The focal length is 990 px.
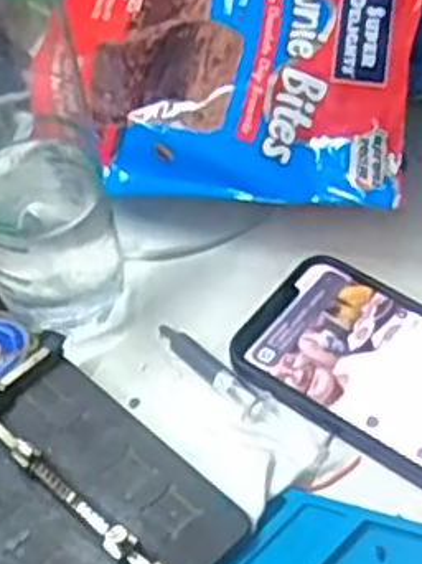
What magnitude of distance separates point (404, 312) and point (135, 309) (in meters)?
0.127

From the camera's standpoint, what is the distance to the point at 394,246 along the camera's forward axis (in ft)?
1.571

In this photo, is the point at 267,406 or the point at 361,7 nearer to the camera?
the point at 267,406

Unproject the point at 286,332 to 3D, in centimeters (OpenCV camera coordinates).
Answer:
(3.4, 2.3, 44.7)

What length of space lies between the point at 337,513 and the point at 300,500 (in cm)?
1.6

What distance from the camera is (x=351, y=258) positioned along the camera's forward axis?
476 millimetres

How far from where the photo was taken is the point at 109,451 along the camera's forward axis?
16.24 inches

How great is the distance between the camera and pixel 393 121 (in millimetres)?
466

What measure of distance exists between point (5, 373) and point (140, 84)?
0.159 metres

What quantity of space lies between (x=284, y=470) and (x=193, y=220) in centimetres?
14.6

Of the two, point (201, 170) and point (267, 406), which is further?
point (201, 170)

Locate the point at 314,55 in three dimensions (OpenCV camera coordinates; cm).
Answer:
(4.9, -10.6, 48.1)

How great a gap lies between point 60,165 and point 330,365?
0.149m

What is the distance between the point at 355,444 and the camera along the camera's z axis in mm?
415

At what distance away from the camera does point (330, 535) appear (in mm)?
387

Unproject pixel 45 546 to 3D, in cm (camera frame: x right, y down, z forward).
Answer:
(-6.6, 10.5, 38.7)

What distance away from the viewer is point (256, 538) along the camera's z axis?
390 mm

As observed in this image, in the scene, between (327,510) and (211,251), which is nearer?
(327,510)

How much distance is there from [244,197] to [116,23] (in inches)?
5.01

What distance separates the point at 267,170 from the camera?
1.563 ft

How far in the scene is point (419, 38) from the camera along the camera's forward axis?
1.610ft
